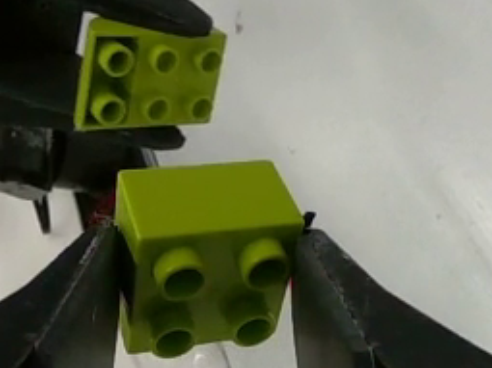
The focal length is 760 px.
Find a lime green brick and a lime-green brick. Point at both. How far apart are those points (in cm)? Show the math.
Lime green brick: at (141, 76), depth ≈ 23.3 cm
Lime-green brick: at (209, 230), depth ≈ 13.0 cm
Difference in the image plane ≈ 4.0 cm
Depth difference = 23.3 - 13.0 = 10.3 cm
Distance = √(difference in the image plane² + depth difference²) = √(4.0² + 10.3²) = 11.0 cm
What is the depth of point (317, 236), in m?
0.135
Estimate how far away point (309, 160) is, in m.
0.480
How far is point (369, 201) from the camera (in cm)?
43.4
